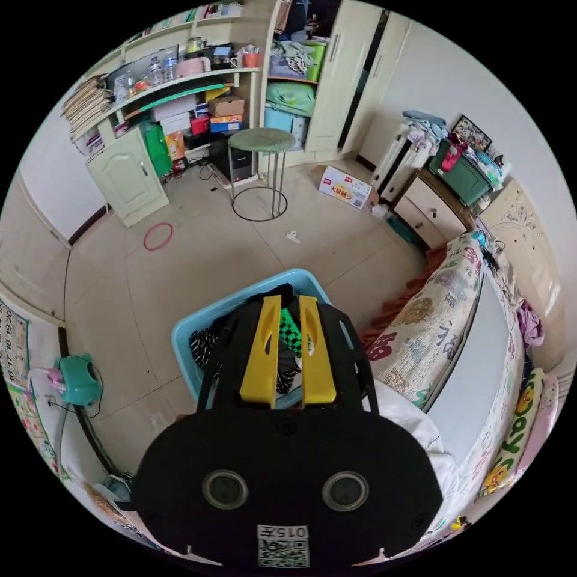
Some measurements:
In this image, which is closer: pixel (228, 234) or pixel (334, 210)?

Checking pixel (228, 234) against pixel (334, 210), the one with less depth is pixel (228, 234).

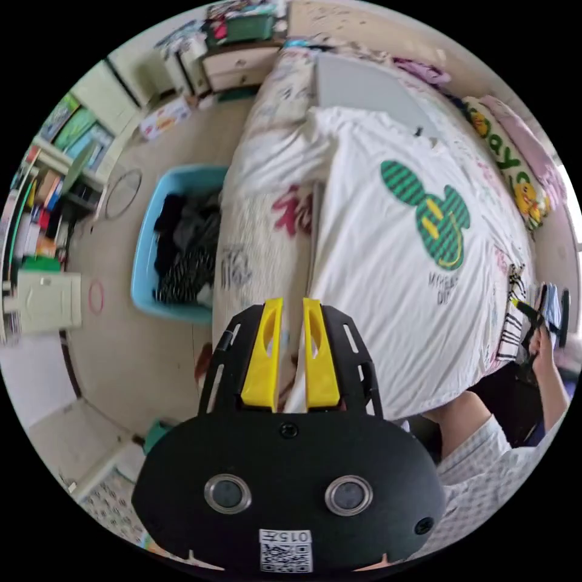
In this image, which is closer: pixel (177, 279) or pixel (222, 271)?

Checking pixel (177, 279) against pixel (222, 271), the one with less depth is pixel (222, 271).

